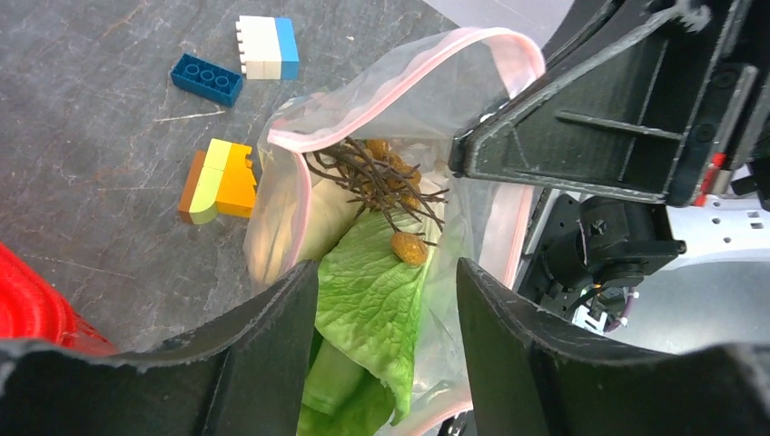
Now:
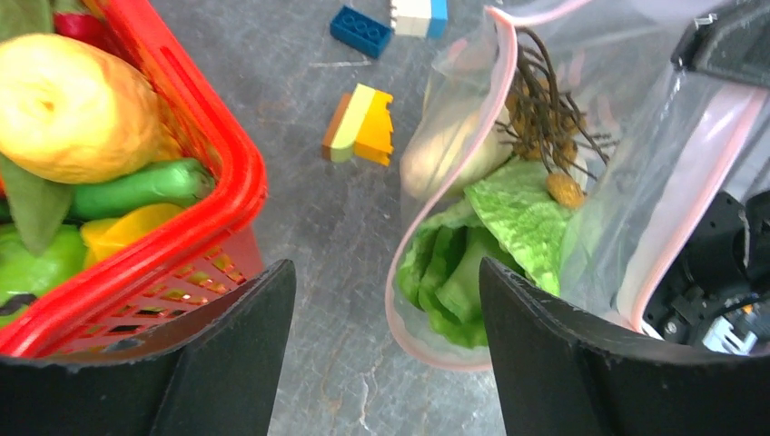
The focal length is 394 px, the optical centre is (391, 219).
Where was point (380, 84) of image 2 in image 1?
[237, 134]
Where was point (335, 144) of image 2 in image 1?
[193, 209]
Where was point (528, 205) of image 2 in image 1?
[372, 280]
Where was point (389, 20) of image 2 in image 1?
[239, 65]
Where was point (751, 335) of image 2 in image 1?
[604, 315]
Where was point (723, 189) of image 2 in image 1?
[565, 191]
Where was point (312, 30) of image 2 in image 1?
[153, 81]
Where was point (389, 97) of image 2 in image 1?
[248, 149]
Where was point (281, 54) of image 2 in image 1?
[118, 112]
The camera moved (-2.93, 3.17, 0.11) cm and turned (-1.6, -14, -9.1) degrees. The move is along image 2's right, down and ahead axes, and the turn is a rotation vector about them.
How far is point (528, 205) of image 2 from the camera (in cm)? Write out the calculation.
In image 1: (372, 280)
Lens distortion: small
Without the rotation = (372, 280) rotated by (1.6, 14, 9.1) degrees = (460, 274)
Disparity in y = 274 − 205 = 69 px
Pixels from centre = 274 − 219 = 55 px
Depth = (focal length × move down − pixels from centre × move ahead) / disparity = (394 × 3.17 − 55 × 0.11) / 69 = (1248.98 − 6.05) / 69 = 1242.93 / 69 = 18.0 cm
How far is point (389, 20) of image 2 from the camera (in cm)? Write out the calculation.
In image 1: (239, 65)
Lens distortion: small
Without the rotation = (239, 65) rotated by (1.6, 14, 9.1) degrees = (366, 47)
Disparity in y = 47 − 20 = 27 px
Pixels from centre = 47 − 219 = -172 px
Depth = (focal length × move down − pixels from centre × move ahead) / disparity = (394 × 3.17 − (-172) × 0.11) / 27 = (1248.98 − (-18.92)) / 27 = 1267.9 / 27 = 47.0 cm
